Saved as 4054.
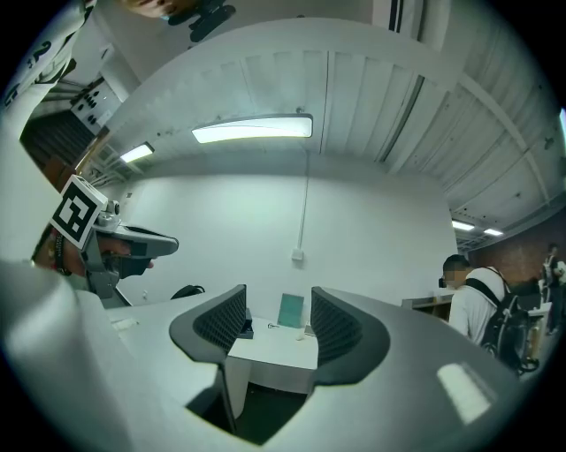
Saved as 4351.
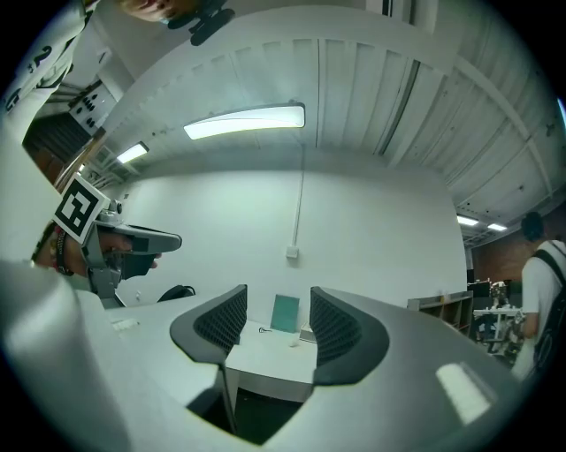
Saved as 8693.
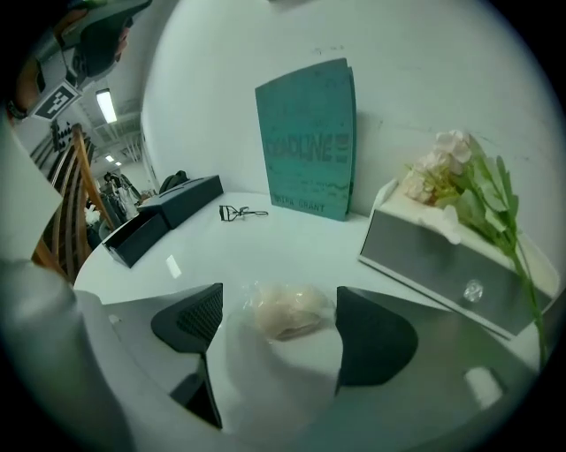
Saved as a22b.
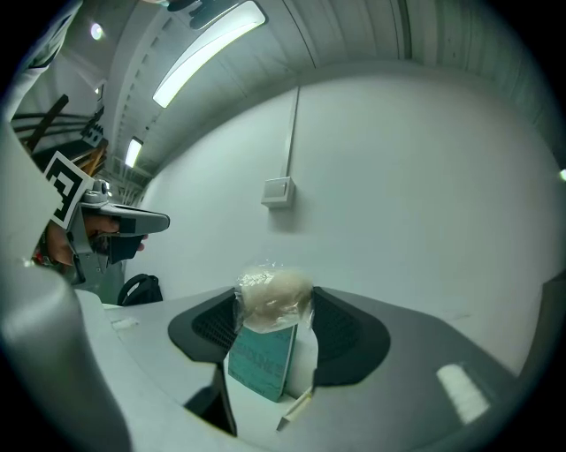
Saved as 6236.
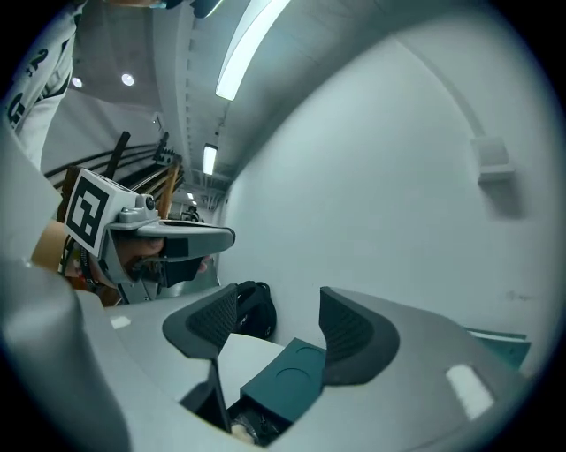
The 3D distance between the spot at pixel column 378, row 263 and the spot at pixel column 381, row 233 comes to 8 centimetres.
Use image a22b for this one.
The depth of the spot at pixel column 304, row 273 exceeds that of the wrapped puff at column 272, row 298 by 23 centimetres.
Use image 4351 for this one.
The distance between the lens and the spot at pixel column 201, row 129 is 100 centimetres.
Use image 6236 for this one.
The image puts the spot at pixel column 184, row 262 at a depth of 14 centimetres.
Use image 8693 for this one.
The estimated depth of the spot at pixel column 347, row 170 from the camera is 18 centimetres.
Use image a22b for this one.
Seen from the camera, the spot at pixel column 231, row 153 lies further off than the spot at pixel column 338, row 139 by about 28 centimetres.
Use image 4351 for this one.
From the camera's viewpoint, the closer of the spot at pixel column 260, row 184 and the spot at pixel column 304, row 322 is the spot at pixel column 304, row 322.
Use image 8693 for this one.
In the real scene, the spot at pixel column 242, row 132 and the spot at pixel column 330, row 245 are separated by 36 centimetres, point to point.
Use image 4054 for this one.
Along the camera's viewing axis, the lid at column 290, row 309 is 90 centimetres out.
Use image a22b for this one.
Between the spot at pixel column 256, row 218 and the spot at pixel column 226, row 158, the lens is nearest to the spot at pixel column 256, row 218.
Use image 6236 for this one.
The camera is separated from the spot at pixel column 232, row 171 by 300 centimetres.
